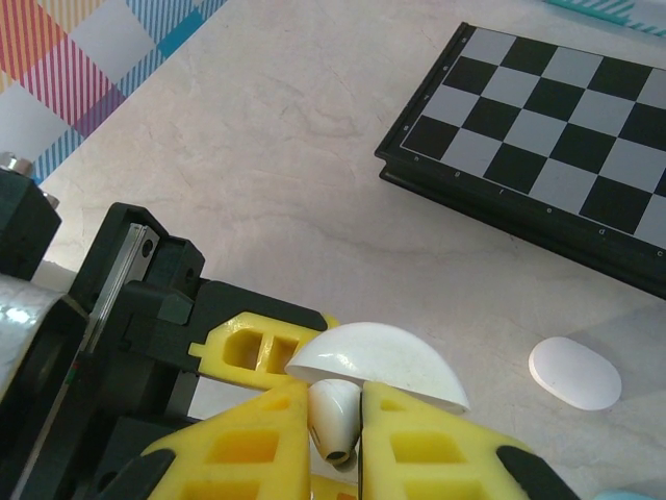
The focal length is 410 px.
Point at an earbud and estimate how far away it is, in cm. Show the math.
Location: (333, 427)
Endpoints: (334, 379), (334, 466)
Span in the image = 466 - 379 = 87 px
Actual span: about 1.7 cm
Depth = focal length * actual span / span in the image = 410 * 1.7 / 87 = 8.0 cm
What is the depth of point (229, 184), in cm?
46.2
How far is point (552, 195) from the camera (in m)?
0.33
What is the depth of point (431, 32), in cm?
48.2
